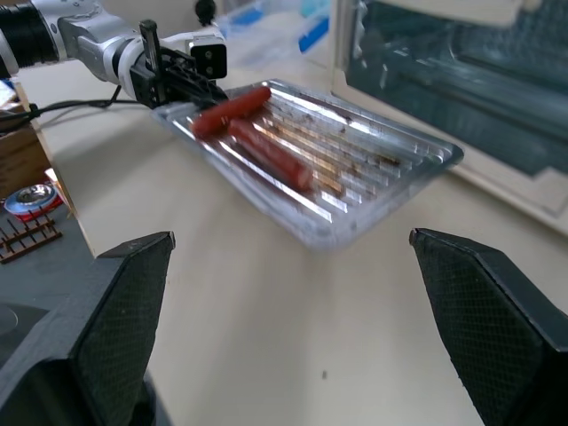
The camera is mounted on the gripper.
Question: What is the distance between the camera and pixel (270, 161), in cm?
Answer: ~24.9 centimeters.

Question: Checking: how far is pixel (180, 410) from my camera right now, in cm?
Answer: ~18.8 centimeters.

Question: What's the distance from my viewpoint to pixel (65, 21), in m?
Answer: ~0.345 meters.

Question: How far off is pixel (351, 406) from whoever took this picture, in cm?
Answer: ~18.3 centimeters.

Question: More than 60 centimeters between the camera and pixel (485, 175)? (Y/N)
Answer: N.

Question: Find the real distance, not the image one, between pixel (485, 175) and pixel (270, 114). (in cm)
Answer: ~19.1 centimeters.

